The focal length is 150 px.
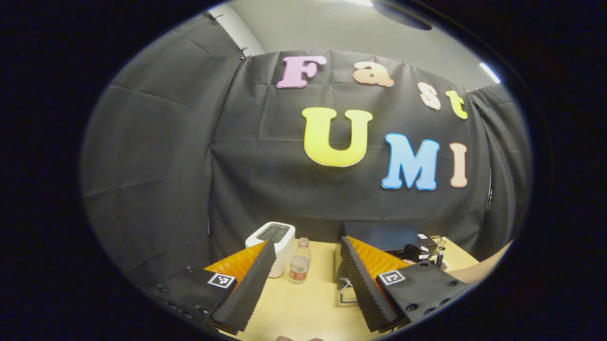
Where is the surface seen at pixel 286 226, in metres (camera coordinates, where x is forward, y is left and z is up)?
(0.584, 0.070, -0.242)

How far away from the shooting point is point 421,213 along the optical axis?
0.635m

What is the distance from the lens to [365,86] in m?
0.667

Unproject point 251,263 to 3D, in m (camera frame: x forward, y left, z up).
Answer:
(0.093, 0.040, -0.079)

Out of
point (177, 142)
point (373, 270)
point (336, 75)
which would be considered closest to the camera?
point (373, 270)

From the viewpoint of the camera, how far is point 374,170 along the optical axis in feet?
2.232

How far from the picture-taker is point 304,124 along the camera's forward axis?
723mm

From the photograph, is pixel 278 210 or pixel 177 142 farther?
pixel 278 210

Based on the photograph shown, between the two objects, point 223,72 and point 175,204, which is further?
point 223,72

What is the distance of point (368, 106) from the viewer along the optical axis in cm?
67.5

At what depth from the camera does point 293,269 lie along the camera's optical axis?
0.376 meters

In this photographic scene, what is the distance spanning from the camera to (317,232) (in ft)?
2.420

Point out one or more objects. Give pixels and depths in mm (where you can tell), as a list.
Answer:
- small bottle (298, 265): 368 mm
- oven (379, 234): 466 mm
- white toaster (272, 239)
- wooden table (308, 307)

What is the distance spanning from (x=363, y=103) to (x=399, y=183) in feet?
1.665

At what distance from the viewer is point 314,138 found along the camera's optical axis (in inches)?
27.84

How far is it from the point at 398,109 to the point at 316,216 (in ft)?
2.605

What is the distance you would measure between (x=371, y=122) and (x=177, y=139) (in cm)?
93.1

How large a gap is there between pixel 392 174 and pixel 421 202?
0.268 meters
